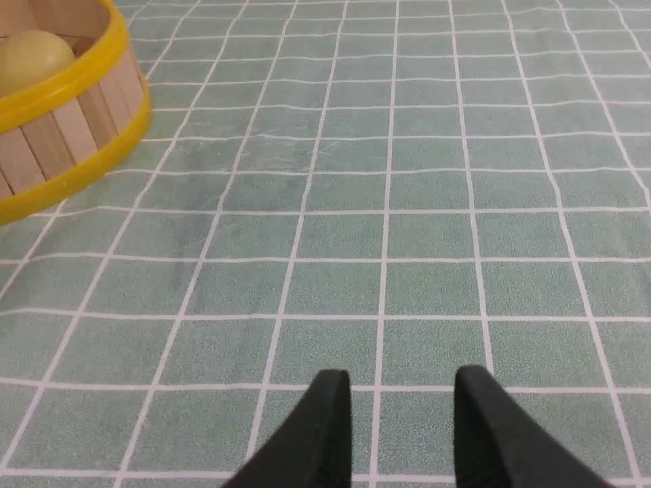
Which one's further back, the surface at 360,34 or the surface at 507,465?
the surface at 360,34
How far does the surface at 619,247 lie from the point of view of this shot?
That's 31 cm.
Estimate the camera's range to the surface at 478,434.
It's 9 cm away.
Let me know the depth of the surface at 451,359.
Around 27 cm.
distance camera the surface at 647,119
That's 40 cm.
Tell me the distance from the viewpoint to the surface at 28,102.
I'd say 35 cm.
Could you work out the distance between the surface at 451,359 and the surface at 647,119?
About 24 cm, straight-line.
